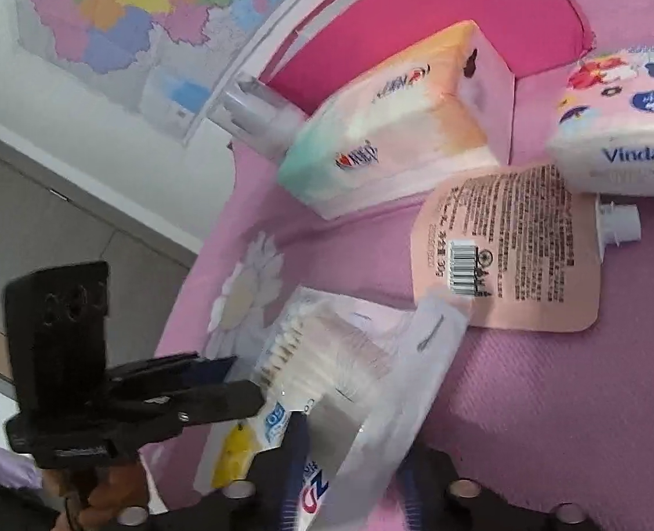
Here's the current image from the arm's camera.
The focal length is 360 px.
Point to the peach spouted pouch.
x=512, y=248
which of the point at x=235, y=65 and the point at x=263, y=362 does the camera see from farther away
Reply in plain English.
The point at x=235, y=65 is further.
